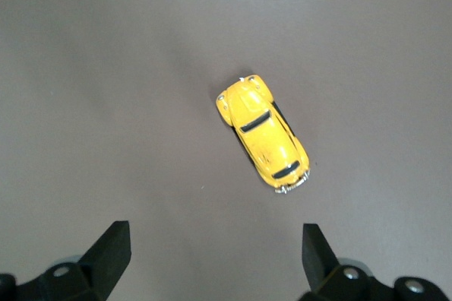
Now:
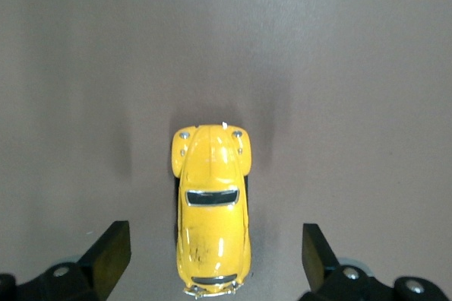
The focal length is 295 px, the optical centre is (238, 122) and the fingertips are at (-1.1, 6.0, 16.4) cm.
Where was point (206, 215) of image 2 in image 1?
[257, 133]
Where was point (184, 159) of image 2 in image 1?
[229, 110]
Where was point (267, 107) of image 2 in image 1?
[263, 52]
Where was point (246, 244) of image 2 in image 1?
[294, 140]
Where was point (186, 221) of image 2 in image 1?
[248, 143]
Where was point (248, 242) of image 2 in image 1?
[296, 139]
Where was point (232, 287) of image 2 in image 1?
[305, 175]
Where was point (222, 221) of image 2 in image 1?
[269, 131]
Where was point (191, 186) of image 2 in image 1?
[240, 123]
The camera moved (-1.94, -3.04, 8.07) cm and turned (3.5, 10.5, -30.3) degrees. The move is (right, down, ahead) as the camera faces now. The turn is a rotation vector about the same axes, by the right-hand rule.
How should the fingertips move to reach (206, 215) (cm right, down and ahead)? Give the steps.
Same point in image 1: (257, 133)
Lens distortion: small
Corrected for the turn = (257, 133) rotated by (-3.5, -10.5, 30.3) degrees = (192, 145)
Shift in y = 145 - 215 = -70 px
Pixels from centre = 145 - 122 = 23 px
Depth = (focal length * move down - pixels from centre * move ahead) / shift = (295 * (-3.04) - 23 * 8.07) / (-70) = (-896.8 - 185.61) / (-70) = -1082.41 / (-70) = 15.5 cm
Right of the camera = (x - centre x) * depth / focal length = (206 - 238) * 15.5 / 295 = -1.7 cm
Down from the camera = (y - centre y) * depth / focal length = (215 - 122) * 15.5 / 295 = 4.9 cm
From the fingertips = (right, down, depth) - fingertips = (-1.7, 4.9, 15.5) - (-1.1, 6.0, 16.4) = (-0.6, -1.1, -0.9) cm
If I closed now, would that point be between the fingertips? maybe
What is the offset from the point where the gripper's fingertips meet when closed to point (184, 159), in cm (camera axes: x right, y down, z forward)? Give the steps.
Same point in image 1: (229, 110)
Lens distortion: small
Corrected for the turn = (229, 110) rotated by (-3.5, -10.5, 30.3) degrees = (179, 110)
Shift in y = 110 - 159 = -49 px
Pixels from centre = 110 - 122 = -12 px
Depth = (focal length * move down - pixels from centre * move ahead) / shift = (295 * (-3.04) - (-12) * 8.07) / (-49) = (-896.8 - (-96.84)) / (-49) = -799.96 / (-49) = 16.3 cm
Right of the camera = (x - centre x) * depth / focal length = (184 - 238) * 16.3 / 295 = -3.0 cm
Down from the camera = (y - centre y) * depth / focal length = (159 - 122) * 16.3 / 295 = 2.0 cm
From the fingertips = (right, down, depth) - fingertips = (-3.0, 2.0, 16.3) - (-1.1, 6.0, 16.4) = (-1.9, -4.0, -0.1) cm
If I closed now, would that point be between the fingertips? no
